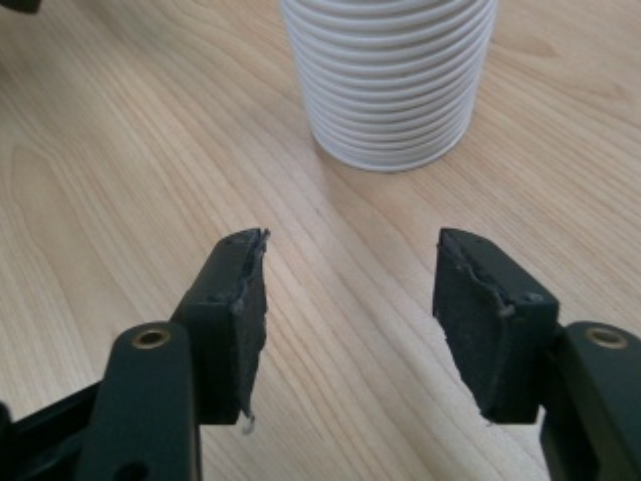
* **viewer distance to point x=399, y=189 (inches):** 7.0
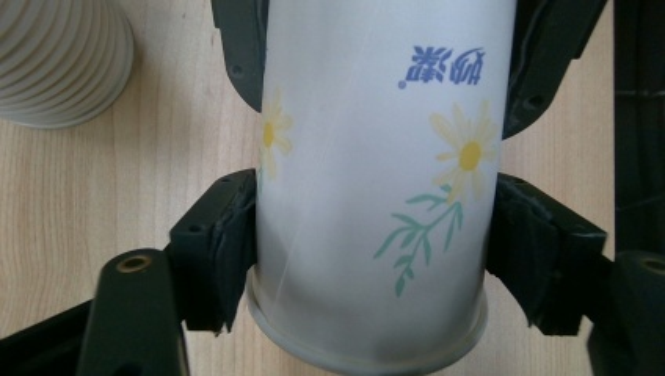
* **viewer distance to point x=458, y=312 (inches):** 2.8
